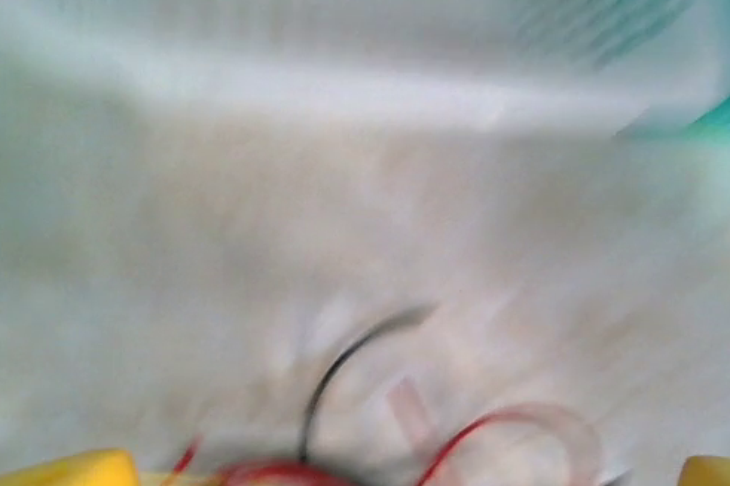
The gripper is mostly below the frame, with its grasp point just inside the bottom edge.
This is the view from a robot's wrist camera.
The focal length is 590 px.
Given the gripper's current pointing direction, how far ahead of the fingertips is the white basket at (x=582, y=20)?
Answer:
239mm
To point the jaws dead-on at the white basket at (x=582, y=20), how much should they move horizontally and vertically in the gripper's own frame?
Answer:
right by 85mm, up by 58mm
